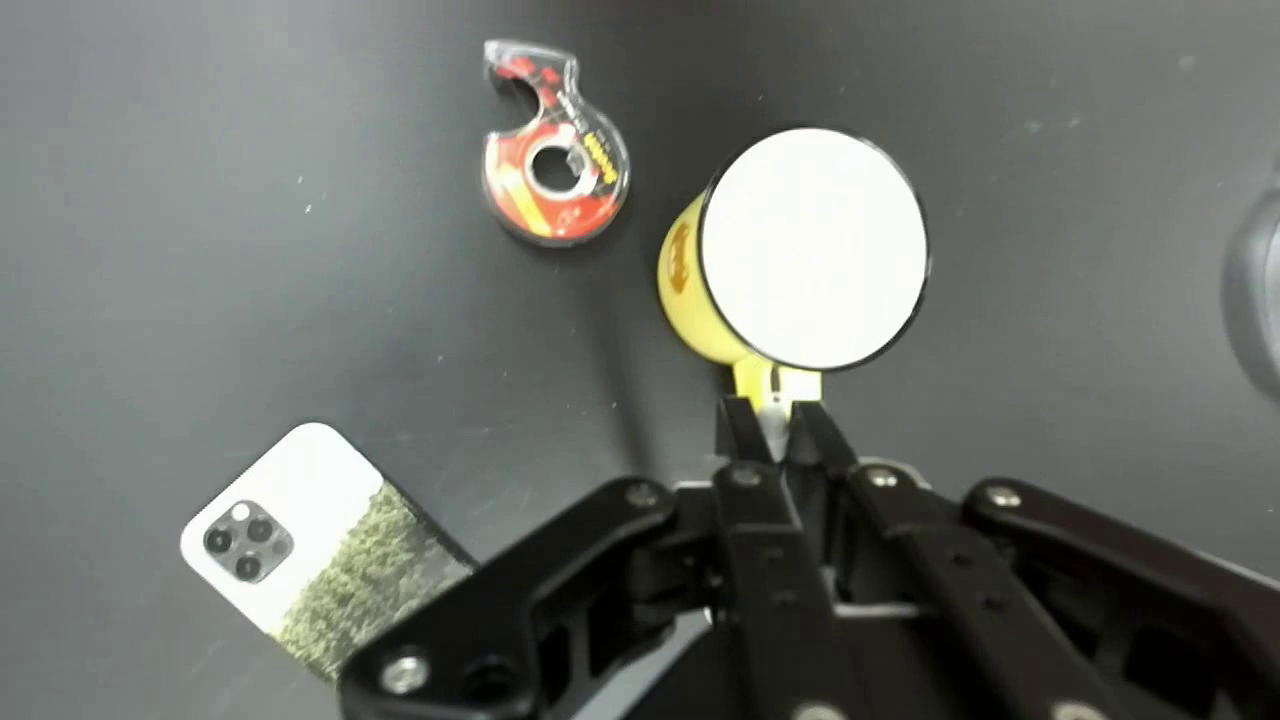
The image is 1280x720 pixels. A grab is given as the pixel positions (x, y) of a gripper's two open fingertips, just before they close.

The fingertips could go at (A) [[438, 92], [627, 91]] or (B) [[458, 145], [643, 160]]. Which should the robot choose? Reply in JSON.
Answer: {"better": "A", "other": "blocked"}

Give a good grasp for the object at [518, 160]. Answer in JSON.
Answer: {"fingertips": [[455, 169], [597, 86]]}

